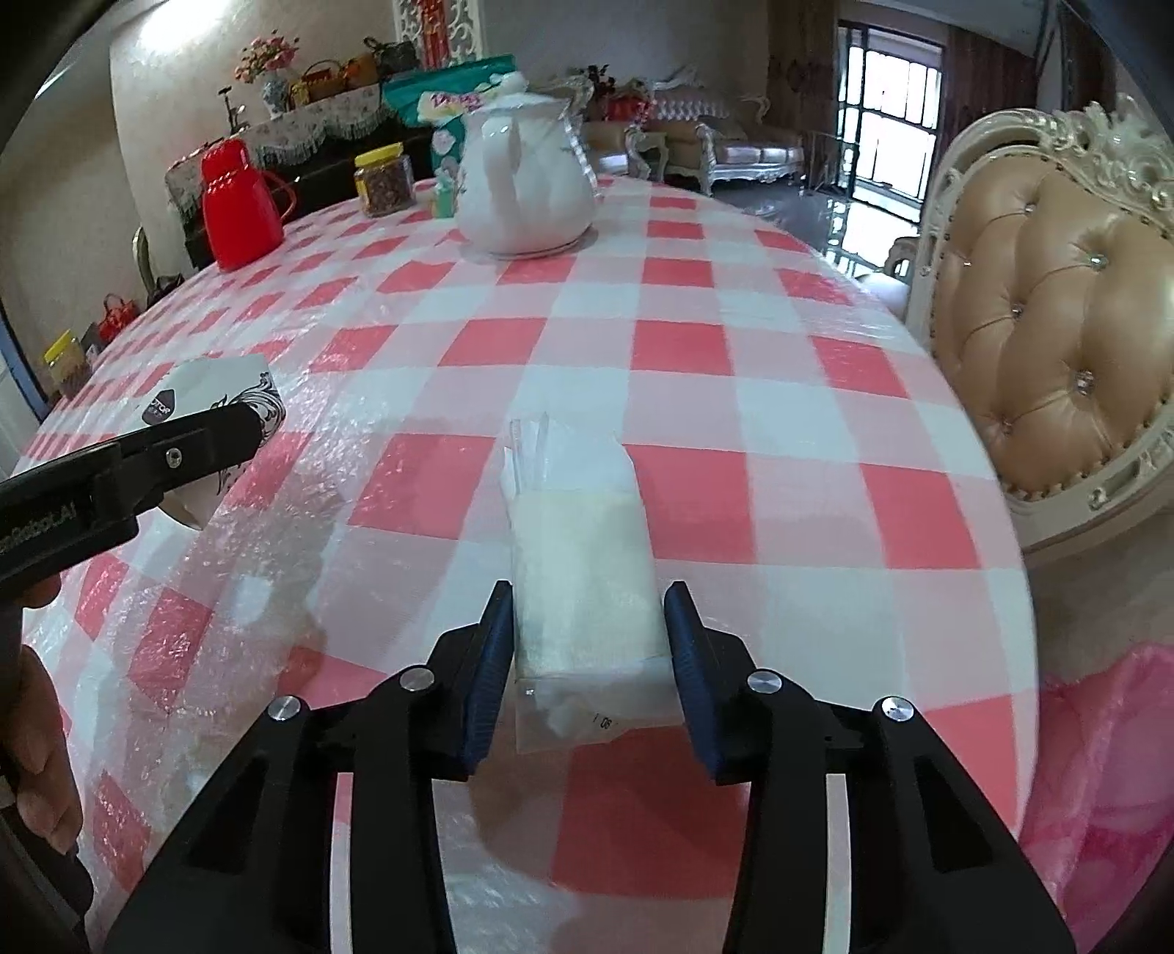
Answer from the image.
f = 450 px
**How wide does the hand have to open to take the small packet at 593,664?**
To grasp the small packet at 593,664, the gripper must open about 3.7 cm.

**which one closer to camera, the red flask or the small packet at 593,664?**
Between the red flask and the small packet at 593,664, the lens is nearest to the small packet.

